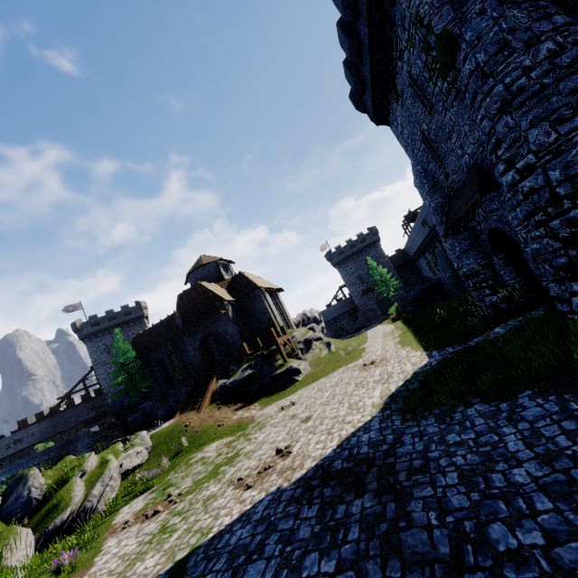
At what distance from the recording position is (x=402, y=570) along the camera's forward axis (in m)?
3.86

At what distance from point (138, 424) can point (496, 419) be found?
29138 mm

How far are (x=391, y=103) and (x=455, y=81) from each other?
24.0 ft

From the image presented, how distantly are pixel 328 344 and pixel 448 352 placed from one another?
57.5ft

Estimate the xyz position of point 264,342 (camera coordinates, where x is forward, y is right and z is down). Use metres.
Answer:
(31.05, -2.67, 5.77)

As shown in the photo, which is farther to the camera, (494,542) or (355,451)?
(355,451)

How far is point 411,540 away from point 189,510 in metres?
7.35

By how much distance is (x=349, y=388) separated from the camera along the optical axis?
1371cm

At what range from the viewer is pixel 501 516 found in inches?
161

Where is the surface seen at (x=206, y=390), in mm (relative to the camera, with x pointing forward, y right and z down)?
(24625, -7041, 8657)

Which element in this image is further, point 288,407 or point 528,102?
point 288,407

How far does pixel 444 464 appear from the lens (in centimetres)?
560

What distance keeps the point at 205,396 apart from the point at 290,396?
760 cm

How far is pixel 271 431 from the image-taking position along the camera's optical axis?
1313 cm

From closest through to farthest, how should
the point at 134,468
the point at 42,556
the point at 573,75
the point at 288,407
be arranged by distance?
the point at 573,75, the point at 42,556, the point at 288,407, the point at 134,468

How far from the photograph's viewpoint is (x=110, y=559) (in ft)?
26.7

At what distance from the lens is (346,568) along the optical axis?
422 cm

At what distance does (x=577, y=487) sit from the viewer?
13.2ft

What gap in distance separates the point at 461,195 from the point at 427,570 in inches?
529

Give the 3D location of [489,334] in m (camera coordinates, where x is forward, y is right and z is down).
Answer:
(12.53, 8.71, 1.98)

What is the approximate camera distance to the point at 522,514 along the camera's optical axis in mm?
3980

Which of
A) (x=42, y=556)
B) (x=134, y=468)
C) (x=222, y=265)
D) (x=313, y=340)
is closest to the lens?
(x=42, y=556)

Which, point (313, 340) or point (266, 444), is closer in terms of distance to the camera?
point (266, 444)
